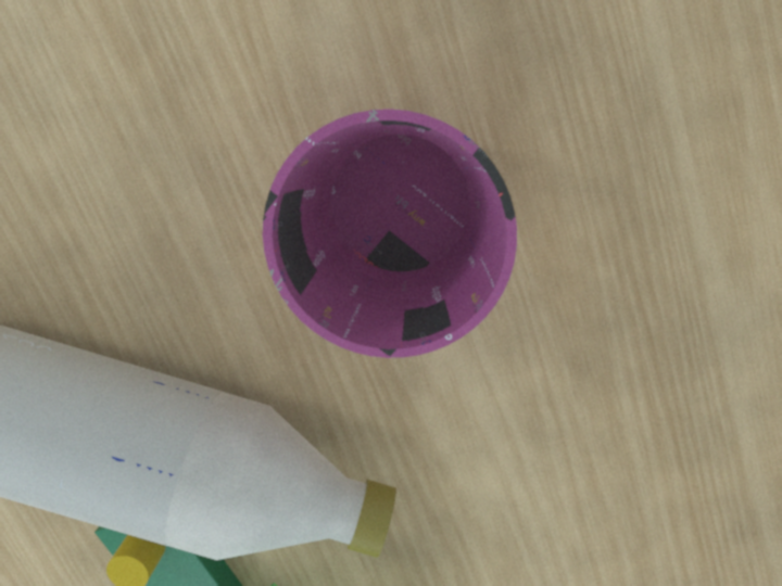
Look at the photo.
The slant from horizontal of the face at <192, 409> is 76°.
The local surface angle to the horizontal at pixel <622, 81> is 0°.
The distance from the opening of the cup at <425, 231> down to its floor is 5.9 cm.
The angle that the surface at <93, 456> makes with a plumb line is 65°.
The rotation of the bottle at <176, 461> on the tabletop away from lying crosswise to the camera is 16°.
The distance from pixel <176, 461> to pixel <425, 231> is 13.4 cm.
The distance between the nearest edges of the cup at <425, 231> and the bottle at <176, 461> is 6.2 cm.
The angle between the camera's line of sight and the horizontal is 71°.
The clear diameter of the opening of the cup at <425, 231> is 7.6 cm.
